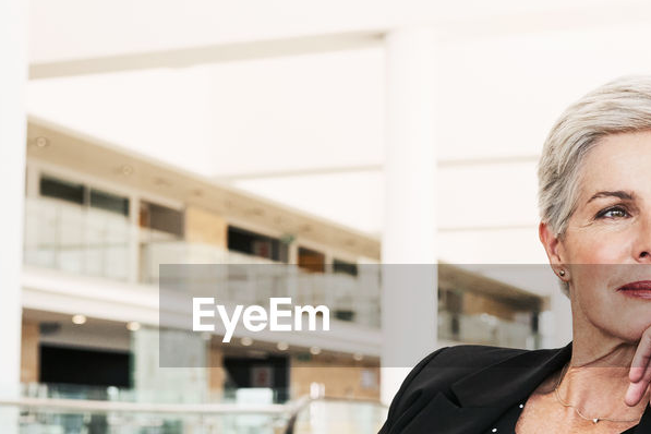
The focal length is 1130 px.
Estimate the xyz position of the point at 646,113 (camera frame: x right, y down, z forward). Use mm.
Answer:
(400, -128, 1407)

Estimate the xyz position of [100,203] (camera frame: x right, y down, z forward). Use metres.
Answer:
(-3.51, -0.20, 17.86)

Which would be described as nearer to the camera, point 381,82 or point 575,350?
point 575,350

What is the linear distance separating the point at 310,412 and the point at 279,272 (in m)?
9.35

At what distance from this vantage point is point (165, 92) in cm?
1428

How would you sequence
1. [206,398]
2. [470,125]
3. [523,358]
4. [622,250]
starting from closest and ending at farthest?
[622,250]
[523,358]
[206,398]
[470,125]

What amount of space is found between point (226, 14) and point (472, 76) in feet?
10.2

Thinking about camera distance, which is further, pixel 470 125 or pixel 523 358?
pixel 470 125

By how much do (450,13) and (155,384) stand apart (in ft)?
26.2

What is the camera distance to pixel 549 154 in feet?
5.02

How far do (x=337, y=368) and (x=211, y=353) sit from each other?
15.9 feet

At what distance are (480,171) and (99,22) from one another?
21.1 feet

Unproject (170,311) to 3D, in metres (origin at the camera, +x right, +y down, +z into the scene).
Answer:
(-2.28, 1.39, 16.60)

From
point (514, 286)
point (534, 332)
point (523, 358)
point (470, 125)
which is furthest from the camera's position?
point (514, 286)

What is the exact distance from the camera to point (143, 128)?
1400 cm

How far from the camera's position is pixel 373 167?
1317cm

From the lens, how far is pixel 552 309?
45.0 feet

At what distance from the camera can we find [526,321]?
54.2 ft

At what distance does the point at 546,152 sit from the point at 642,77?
0.56 ft

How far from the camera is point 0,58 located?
7.22 metres

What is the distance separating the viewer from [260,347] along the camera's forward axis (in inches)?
795

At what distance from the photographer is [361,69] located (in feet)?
40.3

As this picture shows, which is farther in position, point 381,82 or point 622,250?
point 381,82
